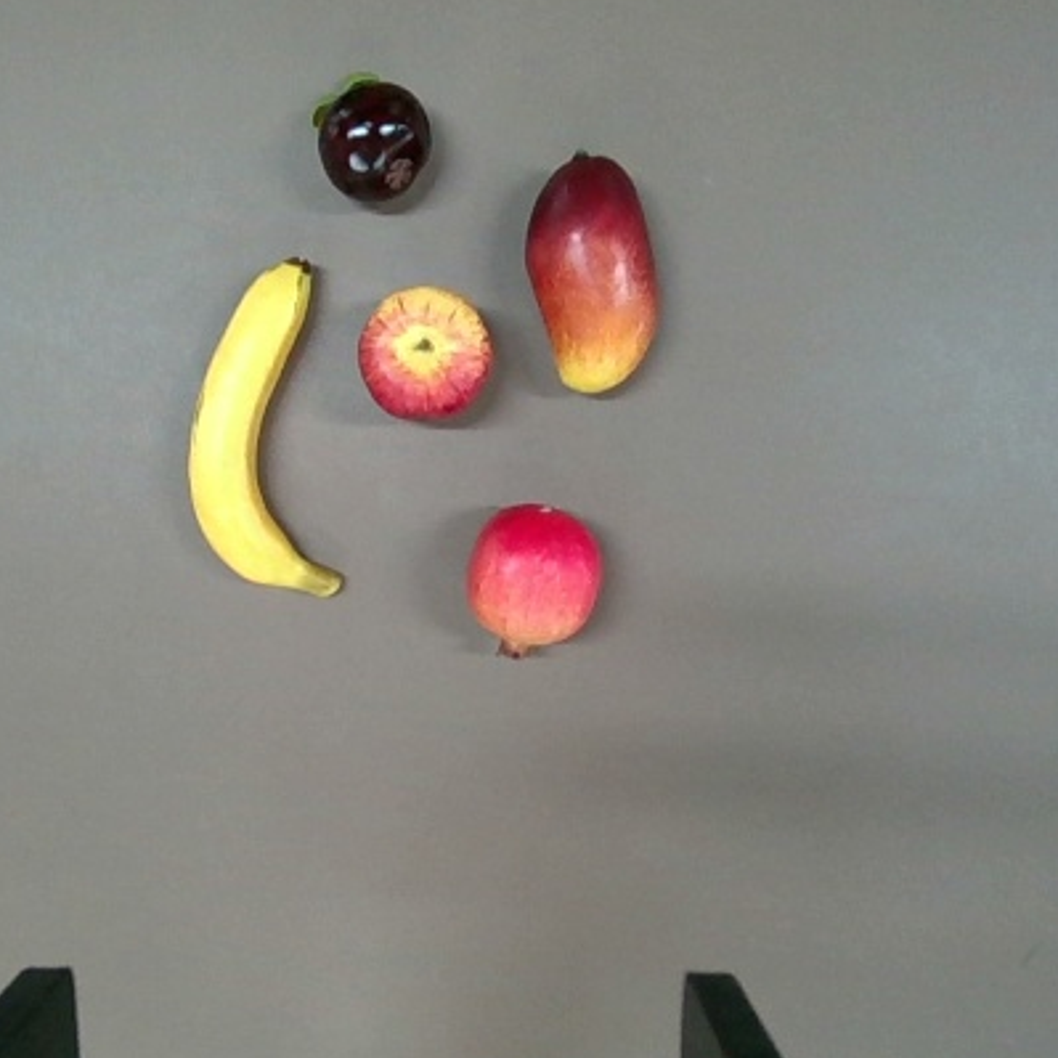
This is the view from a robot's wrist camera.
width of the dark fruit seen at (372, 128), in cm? ~6.1 cm.
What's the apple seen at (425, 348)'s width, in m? ~0.070 m.
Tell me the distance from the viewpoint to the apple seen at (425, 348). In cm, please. ~54.1 cm.
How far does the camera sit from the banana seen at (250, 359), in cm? ~57.5 cm.
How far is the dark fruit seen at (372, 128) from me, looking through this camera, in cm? ~53.7 cm.
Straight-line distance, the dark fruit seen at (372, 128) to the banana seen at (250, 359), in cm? ~13.7 cm.
